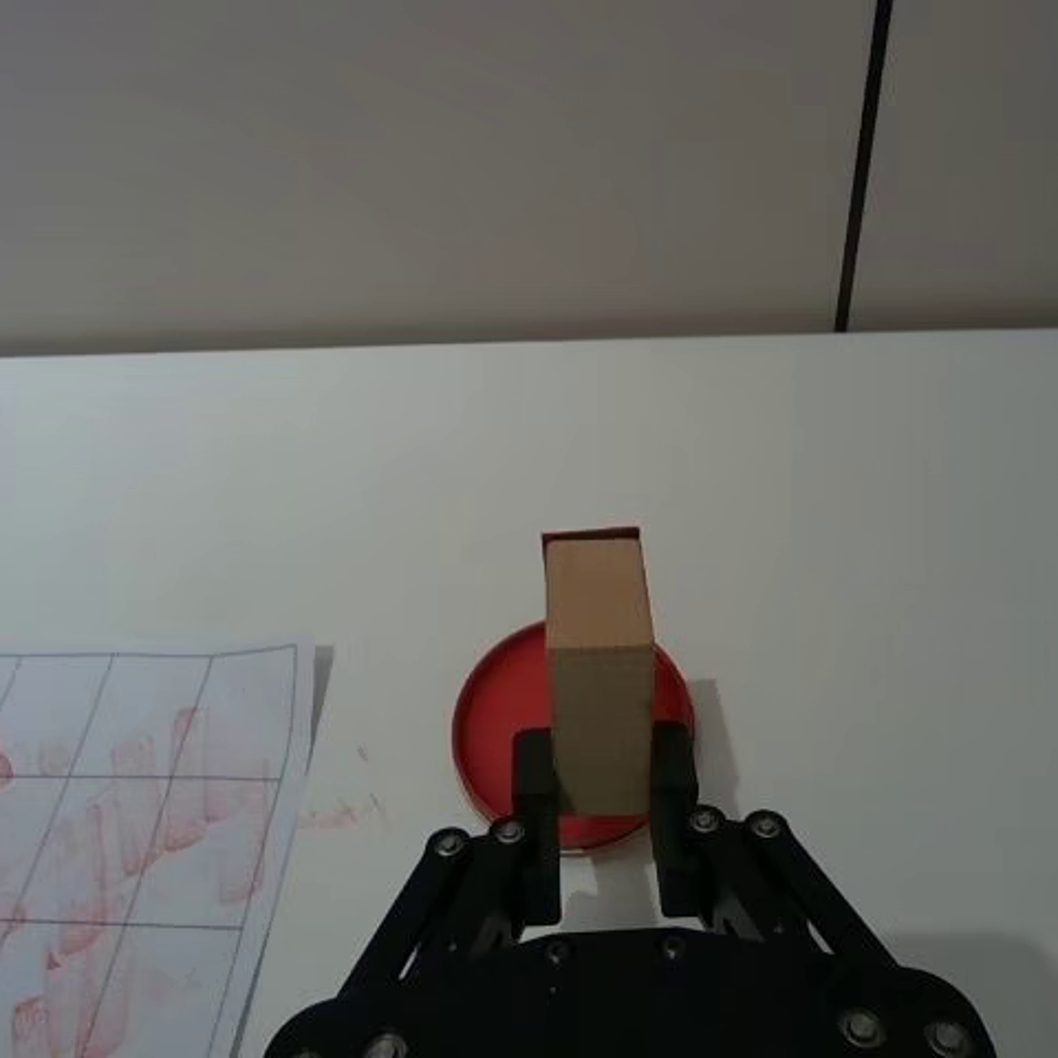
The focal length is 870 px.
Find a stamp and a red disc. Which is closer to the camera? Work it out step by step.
Stamp: pixel (598, 673), depth: about 15.6 cm
Red disc: pixel (492, 728), depth: about 23.9 cm
Depths: 15.6 < 23.9
Answer: stamp
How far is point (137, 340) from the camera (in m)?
0.378
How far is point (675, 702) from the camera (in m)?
0.249
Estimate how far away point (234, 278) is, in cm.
34.9
